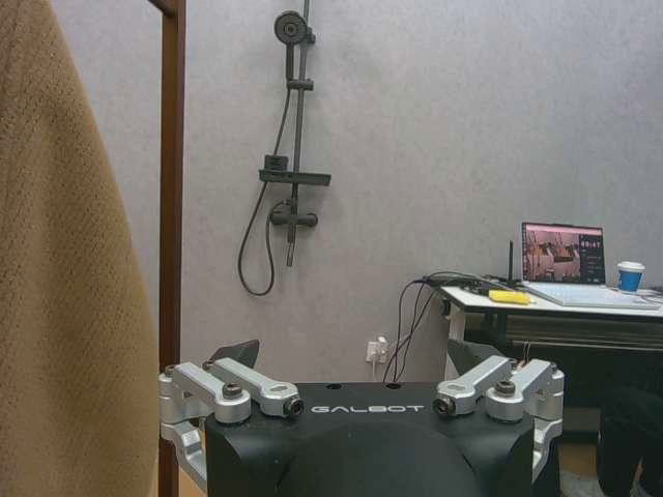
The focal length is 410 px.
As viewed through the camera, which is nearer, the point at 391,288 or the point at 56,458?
the point at 56,458

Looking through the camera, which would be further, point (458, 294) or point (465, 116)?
point (465, 116)

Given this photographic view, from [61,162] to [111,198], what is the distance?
1.64 inches

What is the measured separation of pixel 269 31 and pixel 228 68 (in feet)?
0.72

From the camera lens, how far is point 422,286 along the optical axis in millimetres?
1716

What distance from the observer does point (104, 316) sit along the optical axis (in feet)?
1.04

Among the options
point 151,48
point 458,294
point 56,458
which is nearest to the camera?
point 56,458

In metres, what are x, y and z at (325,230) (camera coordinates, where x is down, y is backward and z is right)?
(-0.096, -1.710, -0.032)

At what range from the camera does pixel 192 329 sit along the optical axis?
1734 mm

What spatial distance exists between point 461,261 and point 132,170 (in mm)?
1420

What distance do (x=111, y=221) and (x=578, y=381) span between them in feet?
5.00

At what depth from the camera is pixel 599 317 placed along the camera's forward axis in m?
1.24

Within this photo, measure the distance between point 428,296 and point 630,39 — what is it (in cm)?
134.0

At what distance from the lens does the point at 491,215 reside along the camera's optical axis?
1729mm

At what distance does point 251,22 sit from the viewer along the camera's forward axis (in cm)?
160.8

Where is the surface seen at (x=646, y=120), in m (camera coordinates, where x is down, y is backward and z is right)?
(-0.559, -1.706, 1.319)

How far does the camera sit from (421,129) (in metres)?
1.68

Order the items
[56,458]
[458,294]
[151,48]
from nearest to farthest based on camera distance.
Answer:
1. [56,458]
2. [458,294]
3. [151,48]

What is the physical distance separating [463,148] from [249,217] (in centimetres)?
93.5

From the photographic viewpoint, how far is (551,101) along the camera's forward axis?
168.3 cm

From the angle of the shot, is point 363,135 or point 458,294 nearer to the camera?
point 458,294

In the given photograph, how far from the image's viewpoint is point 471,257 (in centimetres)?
174.7

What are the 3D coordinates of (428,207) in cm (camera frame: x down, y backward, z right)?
(-19.3, -171.6, 39.8)
